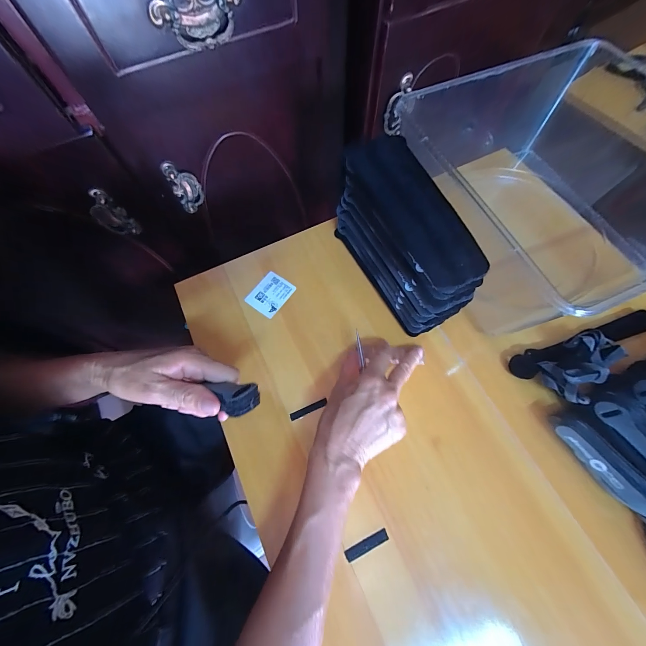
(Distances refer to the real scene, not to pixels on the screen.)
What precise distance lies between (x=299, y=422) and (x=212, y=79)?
0.420m

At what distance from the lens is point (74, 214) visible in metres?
0.404

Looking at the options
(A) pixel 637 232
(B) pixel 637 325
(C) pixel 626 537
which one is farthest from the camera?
(A) pixel 637 232

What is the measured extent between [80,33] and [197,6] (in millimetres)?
112

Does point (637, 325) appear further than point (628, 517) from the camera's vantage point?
Yes

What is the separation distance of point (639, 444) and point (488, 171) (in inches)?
16.49

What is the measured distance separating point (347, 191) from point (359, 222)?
0.042m

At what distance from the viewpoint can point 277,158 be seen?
1.564 feet

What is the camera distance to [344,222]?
411 millimetres

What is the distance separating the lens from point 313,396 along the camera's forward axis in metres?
0.346

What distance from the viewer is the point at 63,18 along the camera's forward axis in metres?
0.253

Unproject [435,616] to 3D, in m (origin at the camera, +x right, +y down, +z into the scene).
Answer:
(0.109, 0.282, 0.272)

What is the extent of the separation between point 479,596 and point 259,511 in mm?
230

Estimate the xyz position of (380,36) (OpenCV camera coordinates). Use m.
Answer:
(0.073, -0.366, 0.363)

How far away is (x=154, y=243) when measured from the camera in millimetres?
507

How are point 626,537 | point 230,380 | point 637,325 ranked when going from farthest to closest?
point 637,325 → point 626,537 → point 230,380

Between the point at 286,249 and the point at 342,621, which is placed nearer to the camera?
the point at 342,621

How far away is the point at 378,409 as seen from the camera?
27.4cm

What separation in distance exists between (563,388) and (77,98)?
0.619 metres

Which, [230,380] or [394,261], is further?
[394,261]

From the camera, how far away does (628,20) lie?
36.05 inches

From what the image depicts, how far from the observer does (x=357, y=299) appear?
0.400m

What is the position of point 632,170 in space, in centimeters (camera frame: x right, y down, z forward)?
(80.3, -39.6, 73.5)
